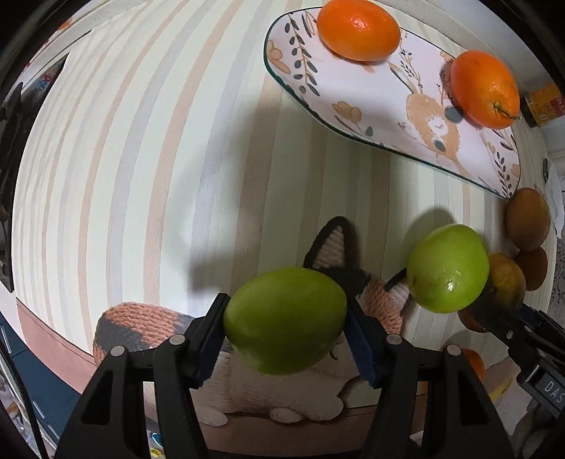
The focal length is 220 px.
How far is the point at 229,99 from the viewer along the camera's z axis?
126 mm

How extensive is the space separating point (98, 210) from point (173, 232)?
0.08 meters

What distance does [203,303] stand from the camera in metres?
0.13

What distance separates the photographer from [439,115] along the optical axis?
0.13 meters

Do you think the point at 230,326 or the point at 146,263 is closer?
the point at 230,326

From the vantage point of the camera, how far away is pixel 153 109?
123mm

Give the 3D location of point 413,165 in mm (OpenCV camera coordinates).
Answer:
(97, -56, 135)

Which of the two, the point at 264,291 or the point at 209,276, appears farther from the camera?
the point at 209,276

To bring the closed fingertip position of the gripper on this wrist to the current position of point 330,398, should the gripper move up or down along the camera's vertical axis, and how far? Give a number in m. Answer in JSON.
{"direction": "down", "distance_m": 0.090}

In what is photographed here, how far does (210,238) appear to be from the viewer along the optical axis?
0.419 ft

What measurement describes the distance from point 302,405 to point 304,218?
142 mm

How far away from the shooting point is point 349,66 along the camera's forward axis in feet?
0.40

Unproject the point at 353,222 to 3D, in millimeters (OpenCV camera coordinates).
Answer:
(44, -11, 133)

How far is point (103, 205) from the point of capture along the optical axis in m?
0.12

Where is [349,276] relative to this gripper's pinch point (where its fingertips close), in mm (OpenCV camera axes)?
(42, -11, 2)

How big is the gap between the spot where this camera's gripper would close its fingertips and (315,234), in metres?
0.04

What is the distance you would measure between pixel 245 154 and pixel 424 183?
0.434ft

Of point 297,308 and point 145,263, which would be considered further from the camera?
point 145,263

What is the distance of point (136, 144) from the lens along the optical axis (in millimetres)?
123

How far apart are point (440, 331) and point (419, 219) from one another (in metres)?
0.10

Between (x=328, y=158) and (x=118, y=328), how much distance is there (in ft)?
0.66

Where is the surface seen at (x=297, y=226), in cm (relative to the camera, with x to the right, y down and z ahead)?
(0.8, -0.8, 13.1)

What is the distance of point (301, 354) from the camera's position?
0.08m

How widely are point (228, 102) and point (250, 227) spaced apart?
0.298 ft

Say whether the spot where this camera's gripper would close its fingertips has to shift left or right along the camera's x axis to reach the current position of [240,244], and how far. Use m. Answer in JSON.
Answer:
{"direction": "left", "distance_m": 0.026}
